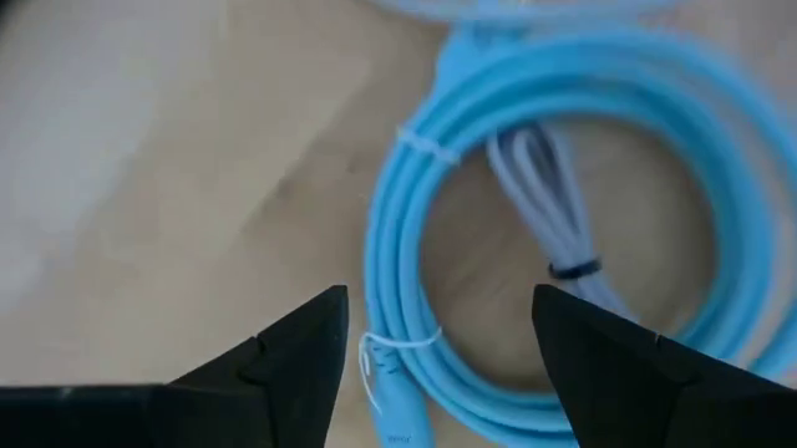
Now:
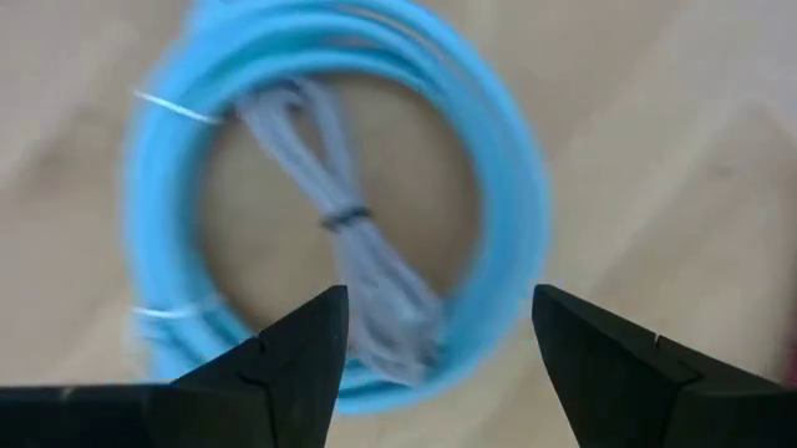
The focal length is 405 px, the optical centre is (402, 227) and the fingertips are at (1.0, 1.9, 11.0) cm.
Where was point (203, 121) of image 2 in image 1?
[450, 164]
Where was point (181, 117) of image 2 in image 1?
[433, 159]
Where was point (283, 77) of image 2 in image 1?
[529, 122]
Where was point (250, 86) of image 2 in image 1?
[500, 130]
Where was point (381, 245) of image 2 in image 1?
[612, 298]
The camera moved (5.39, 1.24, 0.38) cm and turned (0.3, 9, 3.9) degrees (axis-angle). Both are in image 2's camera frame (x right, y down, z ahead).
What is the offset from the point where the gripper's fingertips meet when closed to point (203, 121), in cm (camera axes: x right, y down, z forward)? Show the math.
Same point in image 1: (450, 164)
Lens distortion: small
Without the rotation = (450, 164) rotated by (-0.3, -9, -3.9) degrees = (382, 166)
Disparity in x = 382 - 203 = 179 px
Pixels from centre = 382 - 402 = -20 px
Depth = (focal length × move right - pixels from centre × move ahead) / disparity = (405 × 5.39 - (-20) × 0.38) / 179 = (2182.95 - (-7.6)) / 179 = 2190.55 / 179 = 12.2 cm
Right of the camera = (x - centre x) × depth / focal length = (203 - 402) × 12.2 / 405 = -6.0 cm
Down from the camera = (y - centre y) × depth / focal length = (121 - 227) × 12.2 / 405 = -3.2 cm
From the fingertips = (right, down, depth) - fingertips = (-6.0, -3.2, 12.2) - (1.0, 1.9, 11.0) = (-7.0, -5.1, 1.2) cm
Would the fingertips close on that exact spot? no
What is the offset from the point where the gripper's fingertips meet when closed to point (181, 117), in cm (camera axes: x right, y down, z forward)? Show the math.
Same point in image 1: (433, 159)
Lens distortion: small
Without the rotation = (433, 159) rotated by (-0.3, -9, -3.9) degrees = (365, 161)
Disparity in x = 365 - 181 = 184 px
Pixels from centre = 365 - 402 = -37 px
Depth = (focal length × move right - pixels from centre × move ahead) / disparity = (405 × 5.39 - (-37) × 0.38) / 184 = (2182.95 - (-14.06)) / 184 = 2197.01 / 184 = 11.9 cm
Right of the camera = (x - centre x) × depth / focal length = (181 - 402) × 11.9 / 405 = -6.5 cm
Down from the camera = (y - centre y) × depth / focal length = (117 - 227) × 11.9 / 405 = -3.2 cm
From the fingertips = (right, down, depth) - fingertips = (-6.5, -3.2, 11.9) - (1.0, 1.9, 11.0) = (-7.5, -5.1, 0.9) cm
Would the fingertips close on that exact spot? no
